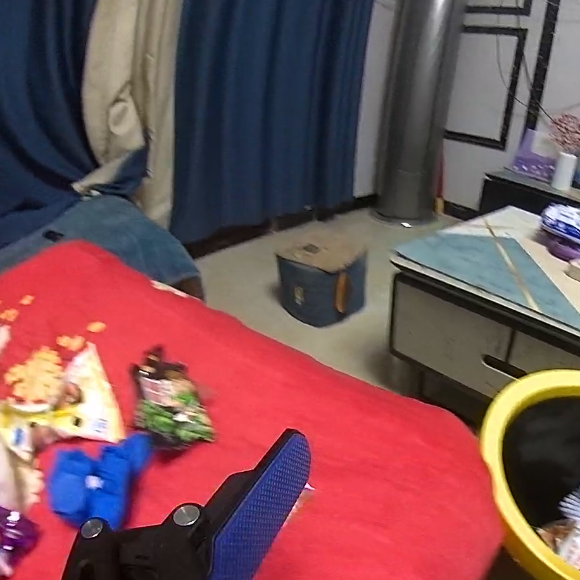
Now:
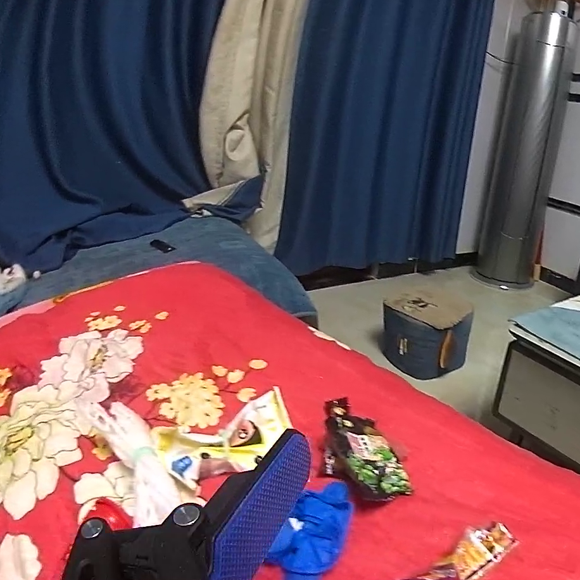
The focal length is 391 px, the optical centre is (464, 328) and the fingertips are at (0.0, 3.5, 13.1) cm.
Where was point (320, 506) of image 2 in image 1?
[113, 461]
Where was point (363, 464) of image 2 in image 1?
[159, 411]
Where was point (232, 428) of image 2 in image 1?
[58, 394]
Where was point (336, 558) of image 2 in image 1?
[121, 515]
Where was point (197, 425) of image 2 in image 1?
[38, 398]
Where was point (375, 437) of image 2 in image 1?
[180, 382]
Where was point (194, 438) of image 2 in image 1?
[24, 408]
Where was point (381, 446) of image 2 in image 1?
[183, 390]
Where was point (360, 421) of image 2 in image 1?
[167, 366]
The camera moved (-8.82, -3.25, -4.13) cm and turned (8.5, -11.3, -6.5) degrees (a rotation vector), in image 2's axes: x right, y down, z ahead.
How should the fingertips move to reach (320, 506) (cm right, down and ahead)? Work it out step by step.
Match in image 1: (113, 461)
Lens distortion: too large to triangulate
Depth ≈ 20.8 cm
Right of the camera ≈ -8.8 cm
Down from the camera ≈ 10.8 cm
Offset = (right, down, depth) - fingertips = (-8.8, 10.8, 20.8) - (0.0, 3.5, 13.1) = (-8.8, 7.3, 7.7) cm
Would the fingertips close on that exact spot? no
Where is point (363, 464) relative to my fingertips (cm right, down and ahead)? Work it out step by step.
Match in image 1: (159, 411)
Lens distortion: too large to triangulate
Depth ≈ 25.4 cm
Right of the camera ≈ -7.1 cm
Down from the camera ≈ 9.5 cm
Offset = (right, down, depth) - fingertips = (-7.1, 9.5, 25.4) - (0.0, 3.5, 13.1) = (-7.1, 6.0, 12.3) cm
Would the fingertips close on that exact spot? no
